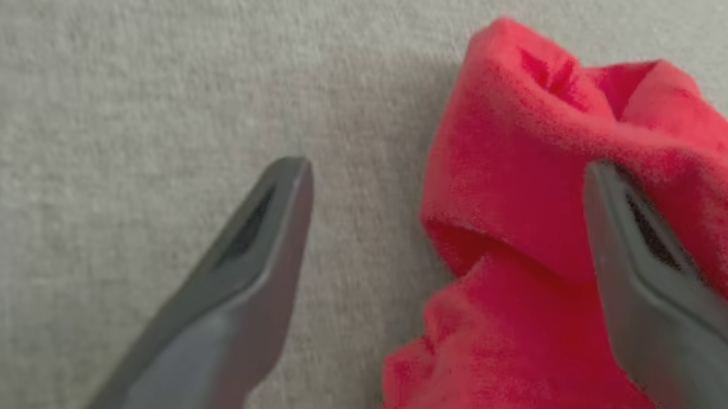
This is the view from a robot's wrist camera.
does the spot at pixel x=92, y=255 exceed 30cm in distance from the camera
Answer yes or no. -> no
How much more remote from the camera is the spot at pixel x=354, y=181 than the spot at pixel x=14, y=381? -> 4.9cm
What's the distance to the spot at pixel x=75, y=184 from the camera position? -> 12.4cm
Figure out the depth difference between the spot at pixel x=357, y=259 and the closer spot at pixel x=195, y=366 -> 7.7cm
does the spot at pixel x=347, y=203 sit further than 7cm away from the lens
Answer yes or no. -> yes
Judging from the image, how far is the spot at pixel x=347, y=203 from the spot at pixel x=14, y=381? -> 7.2cm
